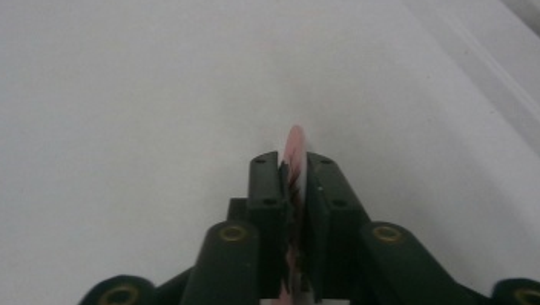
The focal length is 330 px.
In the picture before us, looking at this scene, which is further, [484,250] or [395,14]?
[395,14]

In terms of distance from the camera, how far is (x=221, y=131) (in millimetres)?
125

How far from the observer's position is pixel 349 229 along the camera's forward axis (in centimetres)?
7.2

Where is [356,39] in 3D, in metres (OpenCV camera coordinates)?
(0.037, -0.049, 0.146)

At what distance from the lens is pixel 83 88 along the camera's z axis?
135 mm

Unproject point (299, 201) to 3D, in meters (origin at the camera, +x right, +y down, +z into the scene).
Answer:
(0.008, 0.013, 0.089)

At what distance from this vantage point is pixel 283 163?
0.10m

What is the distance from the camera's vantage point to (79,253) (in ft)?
0.34

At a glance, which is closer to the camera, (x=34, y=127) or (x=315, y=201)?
(x=315, y=201)

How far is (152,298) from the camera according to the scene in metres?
0.06

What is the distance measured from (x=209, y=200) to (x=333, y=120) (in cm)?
5.5

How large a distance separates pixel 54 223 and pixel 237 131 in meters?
0.07

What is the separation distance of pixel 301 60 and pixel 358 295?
98 millimetres

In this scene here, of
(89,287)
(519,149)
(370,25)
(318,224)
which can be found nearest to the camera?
(318,224)

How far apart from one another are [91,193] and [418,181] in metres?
0.11

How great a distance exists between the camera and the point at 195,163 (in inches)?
4.71

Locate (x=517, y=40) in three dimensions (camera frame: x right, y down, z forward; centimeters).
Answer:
(10.4, -4.7, 14.5)

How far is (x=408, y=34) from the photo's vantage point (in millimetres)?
147

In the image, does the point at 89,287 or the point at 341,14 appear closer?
the point at 89,287

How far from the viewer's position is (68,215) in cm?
11.1

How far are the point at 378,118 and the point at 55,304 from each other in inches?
4.97

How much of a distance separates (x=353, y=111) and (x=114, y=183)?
0.09 metres

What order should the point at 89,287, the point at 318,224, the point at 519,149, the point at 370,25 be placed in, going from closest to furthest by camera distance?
the point at 318,224
the point at 89,287
the point at 519,149
the point at 370,25
